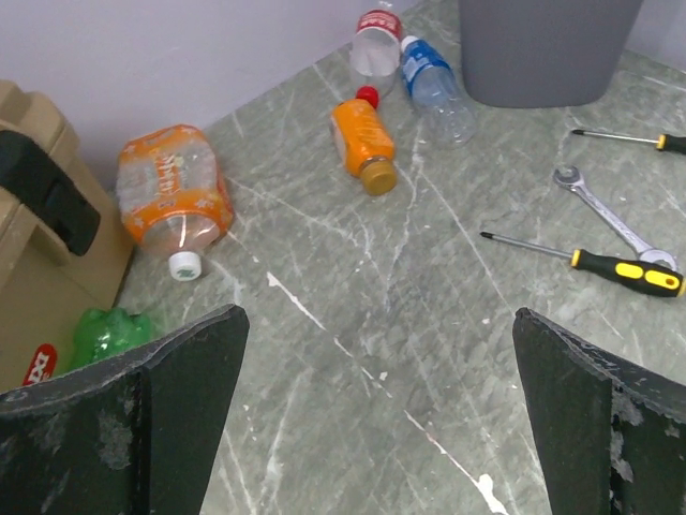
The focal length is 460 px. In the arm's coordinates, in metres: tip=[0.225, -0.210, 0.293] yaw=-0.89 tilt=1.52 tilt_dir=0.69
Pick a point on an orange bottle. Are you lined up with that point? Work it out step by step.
Orange bottle: pixel (362, 138)
Going straight down, the gripper lands at: (415, 487)
Gap right in the image ≈ -0.055 m
Gap up in the image ≈ 0.357 m
Image right, in the arm's axes = (cos(yaw), sin(yaw)) = (cos(-0.89), sin(-0.89)) = (0.629, -0.777)
Image up, in the arm's axes = (-sin(yaw), cos(yaw)) = (0.777, 0.629)
Move = gap right × image right + gap up × image up = -0.055 × (0.629, -0.777) + 0.357 × (0.777, 0.629) = (0.243, 0.267) m
Target = tip + move = (0.225, -0.210) + (0.243, 0.267) = (0.468, 0.057) m
Length of the move = √(0.243² + 0.267²) = 0.361 m
Lined up (within 0.02 m)? 0.361 ≥ 0.02, so no
